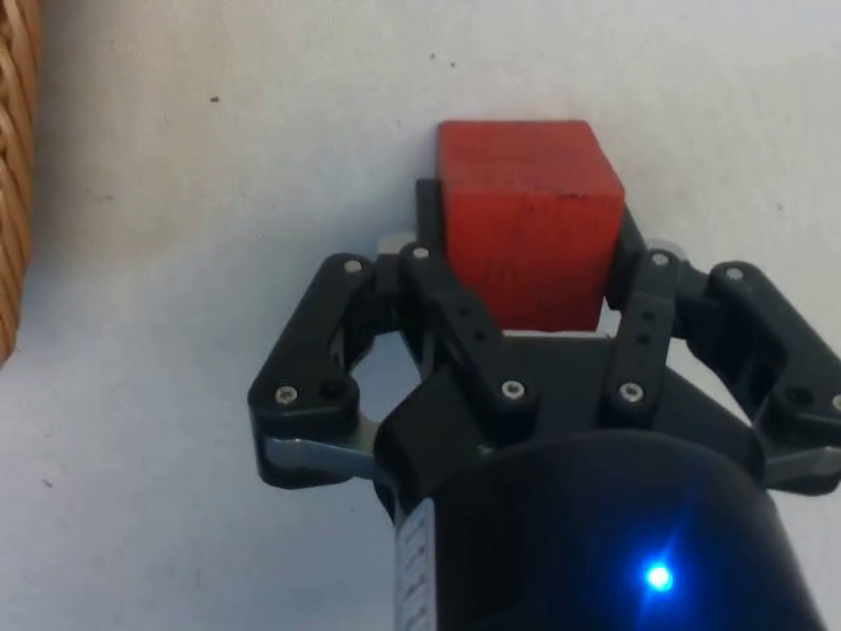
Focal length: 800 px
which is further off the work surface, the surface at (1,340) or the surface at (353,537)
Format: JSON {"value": "surface at (1,340)"}
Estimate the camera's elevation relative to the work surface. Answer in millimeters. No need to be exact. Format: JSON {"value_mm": 238}
